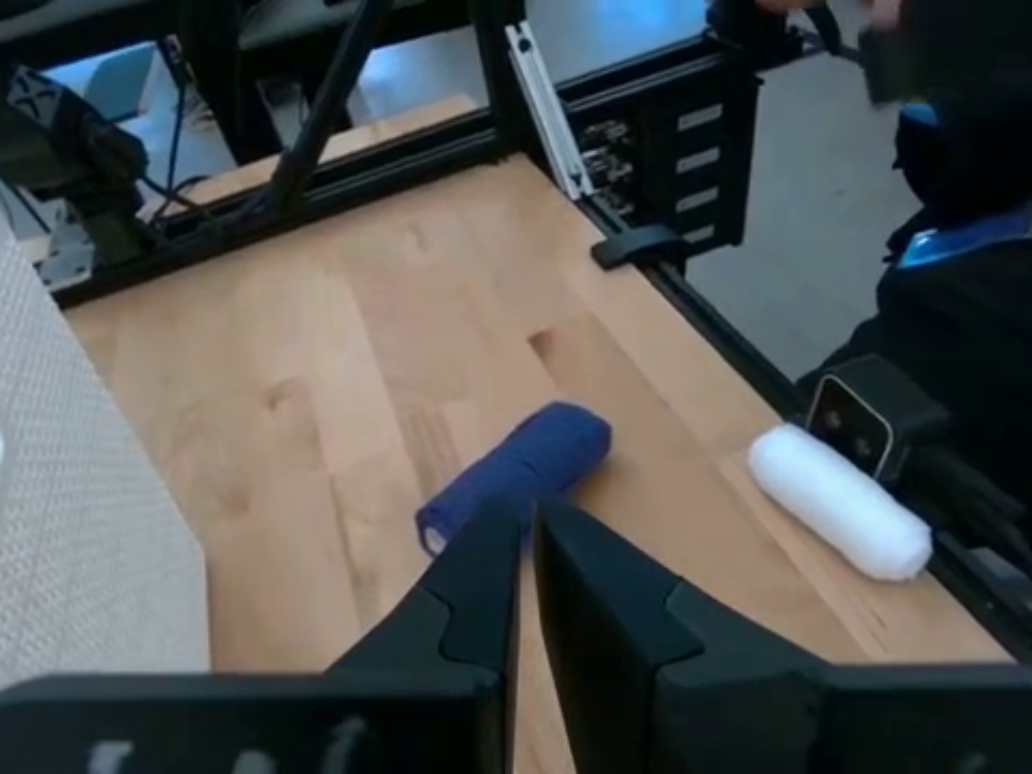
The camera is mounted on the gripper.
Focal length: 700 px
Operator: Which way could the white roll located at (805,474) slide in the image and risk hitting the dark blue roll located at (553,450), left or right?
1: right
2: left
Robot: 2
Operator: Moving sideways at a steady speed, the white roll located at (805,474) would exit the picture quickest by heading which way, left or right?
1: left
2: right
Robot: 2
